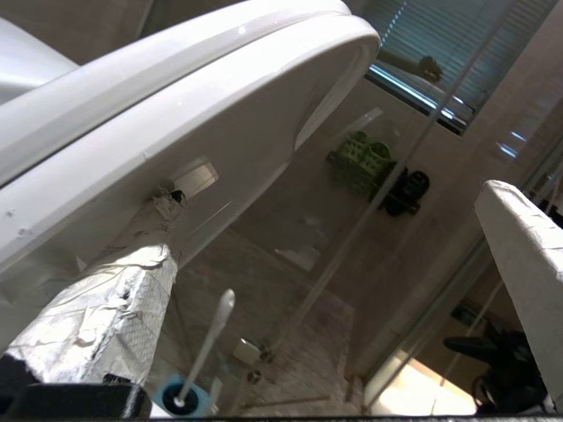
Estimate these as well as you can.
Q1. How much distance separates the camera from the point at 508,98, in centimetres? Tell me briefly.
A1. 138.8 centimeters or so.

Q2. How far back from the lens is the point at 407,220, in centimetres? Tell me briefly.
A2. 154.9 centimeters.

Q3. Does the camera see the point at 454,142 from a shorter distance than the point at 451,307? True or false?
A3. False

Q4. Which one is farther, camera-wise: the point at 494,309 or the point at 502,385? Answer in a sentence.
A4. It's the point at 494,309.

